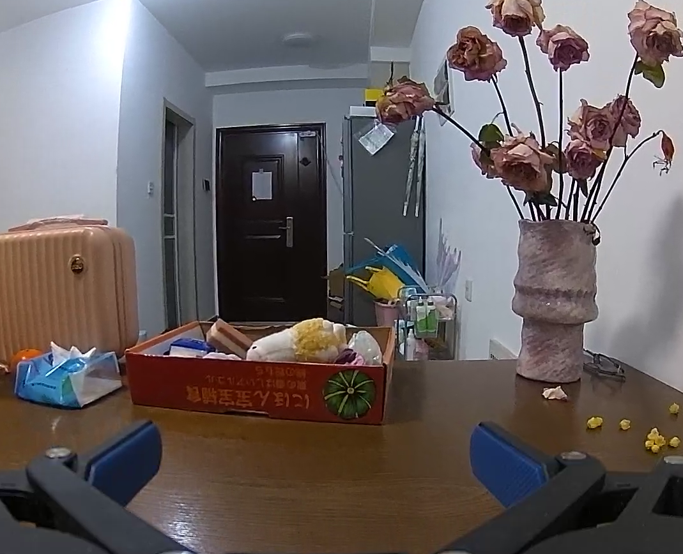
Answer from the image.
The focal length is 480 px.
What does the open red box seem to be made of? Printed cardboard
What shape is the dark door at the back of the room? The door is a tall rectangle.
camera to the point at (370, 170) distance pls 3.18 m
Checking: how far is the point at (370, 170) from the table at (317, 491)? 2.96 m
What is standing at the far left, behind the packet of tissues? It is a pink, ribbed suitcase.
how far away is the point at (351, 505) from the camera in this shot 0.35 m
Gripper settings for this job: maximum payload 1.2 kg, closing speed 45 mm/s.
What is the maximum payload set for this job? The maximum payload is set to 1.2 kg.
